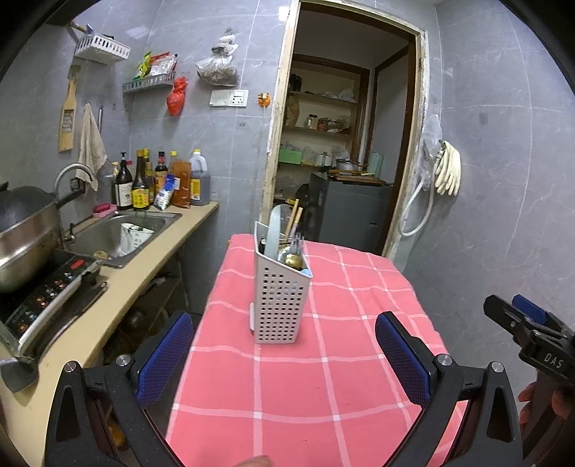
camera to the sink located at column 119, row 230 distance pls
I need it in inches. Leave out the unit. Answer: 28.9
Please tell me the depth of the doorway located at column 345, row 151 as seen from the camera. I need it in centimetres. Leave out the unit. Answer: 199.8
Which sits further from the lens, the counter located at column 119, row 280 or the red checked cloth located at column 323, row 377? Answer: counter
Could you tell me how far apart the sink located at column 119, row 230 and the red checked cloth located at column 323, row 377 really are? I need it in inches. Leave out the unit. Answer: 36.0
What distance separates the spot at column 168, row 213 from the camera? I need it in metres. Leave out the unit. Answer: 0.795
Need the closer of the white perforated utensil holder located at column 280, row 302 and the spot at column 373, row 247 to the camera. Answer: white perforated utensil holder located at column 280, row 302
